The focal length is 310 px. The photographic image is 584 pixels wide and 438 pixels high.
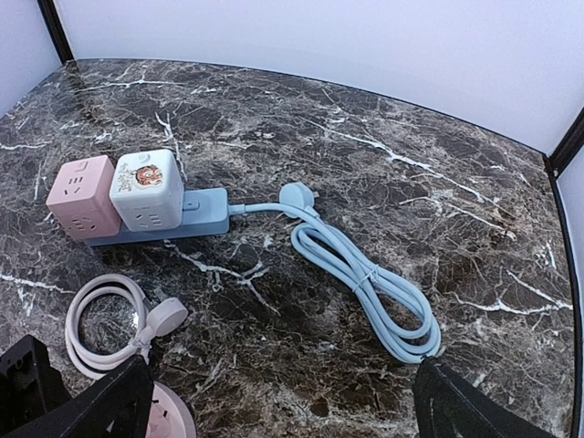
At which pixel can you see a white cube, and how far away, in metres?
[146,189], 0.246 metres

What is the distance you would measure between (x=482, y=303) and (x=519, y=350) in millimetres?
70

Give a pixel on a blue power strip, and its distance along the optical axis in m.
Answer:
[192,214], 0.304 m

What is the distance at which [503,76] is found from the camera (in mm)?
385

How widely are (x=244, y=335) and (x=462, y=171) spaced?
0.351m

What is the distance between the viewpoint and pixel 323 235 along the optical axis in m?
0.303

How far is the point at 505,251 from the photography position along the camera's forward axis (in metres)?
0.311

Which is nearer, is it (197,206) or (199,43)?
(197,206)

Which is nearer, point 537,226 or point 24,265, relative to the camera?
point 24,265

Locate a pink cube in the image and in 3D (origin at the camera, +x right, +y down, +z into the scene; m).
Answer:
(84,195), at (-0.179, -0.022, 0.242)

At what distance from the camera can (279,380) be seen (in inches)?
9.52

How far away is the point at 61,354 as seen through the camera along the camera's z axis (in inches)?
9.47

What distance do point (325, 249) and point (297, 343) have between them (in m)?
0.088

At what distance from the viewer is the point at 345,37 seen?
450 millimetres

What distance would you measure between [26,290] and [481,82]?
71.5 centimetres

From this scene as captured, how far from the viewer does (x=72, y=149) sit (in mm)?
411

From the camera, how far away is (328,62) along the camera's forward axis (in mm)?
497

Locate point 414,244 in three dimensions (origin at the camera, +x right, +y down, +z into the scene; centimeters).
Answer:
(14.2, 2.6, 31.8)

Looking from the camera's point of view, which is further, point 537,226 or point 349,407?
point 537,226

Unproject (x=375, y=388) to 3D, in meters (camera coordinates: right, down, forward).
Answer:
(0.080, 0.145, 0.236)
